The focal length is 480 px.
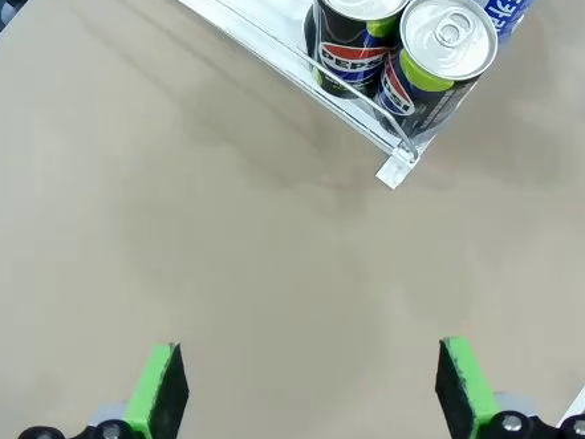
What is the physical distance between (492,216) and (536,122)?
0.09 metres

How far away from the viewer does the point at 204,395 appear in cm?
33.2

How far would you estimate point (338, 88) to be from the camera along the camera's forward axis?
0.32 m

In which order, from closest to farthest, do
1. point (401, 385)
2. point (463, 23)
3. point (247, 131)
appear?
point (463, 23) < point (401, 385) < point (247, 131)

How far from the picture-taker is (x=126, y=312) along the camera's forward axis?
34.1cm

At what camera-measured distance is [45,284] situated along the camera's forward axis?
34.6 centimetres

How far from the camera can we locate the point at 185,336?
0.34 metres

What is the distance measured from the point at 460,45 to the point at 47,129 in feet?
1.06

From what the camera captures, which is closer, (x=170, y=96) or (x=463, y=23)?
(x=463, y=23)

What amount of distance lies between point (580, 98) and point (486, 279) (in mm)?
177

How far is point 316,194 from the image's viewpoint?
345 millimetres

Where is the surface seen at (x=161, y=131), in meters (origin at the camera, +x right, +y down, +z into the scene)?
(-0.102, -0.067, 0.355)

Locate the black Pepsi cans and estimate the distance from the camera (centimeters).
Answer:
(362, 11), 22.8 centimeters

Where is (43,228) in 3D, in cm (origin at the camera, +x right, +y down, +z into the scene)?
(-20.2, 0.9, 35.1)

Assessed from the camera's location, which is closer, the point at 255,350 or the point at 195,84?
the point at 255,350

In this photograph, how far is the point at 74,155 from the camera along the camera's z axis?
0.36 meters

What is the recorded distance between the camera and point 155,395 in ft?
0.39

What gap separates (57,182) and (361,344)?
26.7 cm
